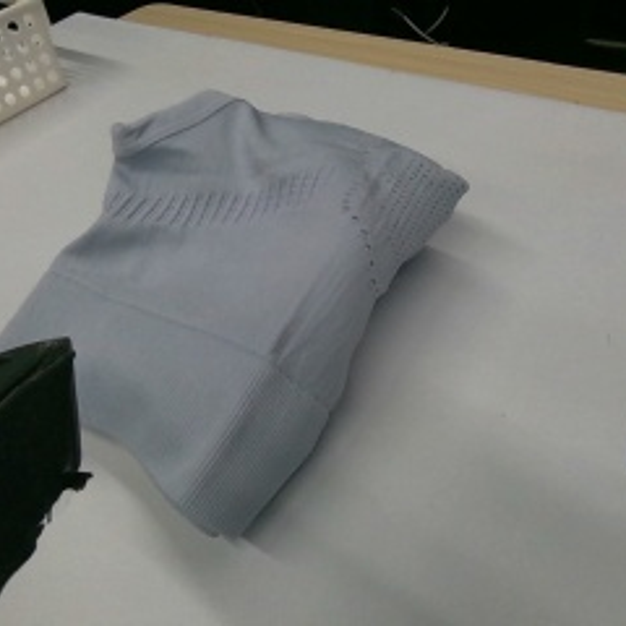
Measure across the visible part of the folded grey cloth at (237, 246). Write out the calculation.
Real size ≈ 16.2 cm
Edge pixels: (120, 445), (312, 122)
Size in pixels = √((312 − 120)² + (445 − 122)²) = 376 px
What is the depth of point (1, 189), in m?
0.393
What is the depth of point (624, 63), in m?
1.593
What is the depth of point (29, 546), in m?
0.075
